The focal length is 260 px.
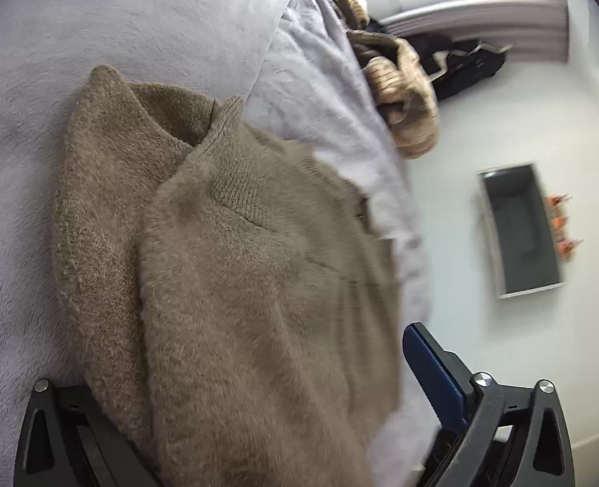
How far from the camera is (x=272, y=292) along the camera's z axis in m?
0.142

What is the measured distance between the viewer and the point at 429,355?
3.29 inches

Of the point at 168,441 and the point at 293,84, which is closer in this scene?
the point at 168,441

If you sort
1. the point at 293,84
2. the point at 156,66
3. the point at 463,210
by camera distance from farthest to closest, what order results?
the point at 463,210
the point at 293,84
the point at 156,66

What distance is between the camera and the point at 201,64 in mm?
138

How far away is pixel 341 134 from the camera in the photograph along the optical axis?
0.305 m

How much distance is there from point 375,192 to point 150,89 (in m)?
0.337

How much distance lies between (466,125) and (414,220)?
1405mm

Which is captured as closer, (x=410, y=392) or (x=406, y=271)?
(x=410, y=392)

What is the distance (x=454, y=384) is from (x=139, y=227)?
0.431 ft

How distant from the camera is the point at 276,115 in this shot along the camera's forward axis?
209mm

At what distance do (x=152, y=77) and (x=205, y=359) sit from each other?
0.489 ft

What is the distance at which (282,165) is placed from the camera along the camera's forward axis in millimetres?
185

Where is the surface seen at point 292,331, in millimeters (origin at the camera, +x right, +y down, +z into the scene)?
(-4, 55, 156)

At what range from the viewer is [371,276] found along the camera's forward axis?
0.298m

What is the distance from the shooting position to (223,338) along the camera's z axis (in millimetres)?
108

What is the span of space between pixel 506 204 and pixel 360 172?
51.31 inches

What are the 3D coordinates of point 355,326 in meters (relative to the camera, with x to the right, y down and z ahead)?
(0.058, 0.085, 0.253)

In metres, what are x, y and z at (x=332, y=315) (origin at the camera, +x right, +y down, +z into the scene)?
(0.028, 0.061, 0.210)

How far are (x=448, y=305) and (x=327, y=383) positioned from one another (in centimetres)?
134.2

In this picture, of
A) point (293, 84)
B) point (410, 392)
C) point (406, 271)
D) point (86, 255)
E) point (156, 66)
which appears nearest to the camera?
point (86, 255)

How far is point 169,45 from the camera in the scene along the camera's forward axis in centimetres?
11.3

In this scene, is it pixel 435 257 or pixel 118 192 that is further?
pixel 435 257
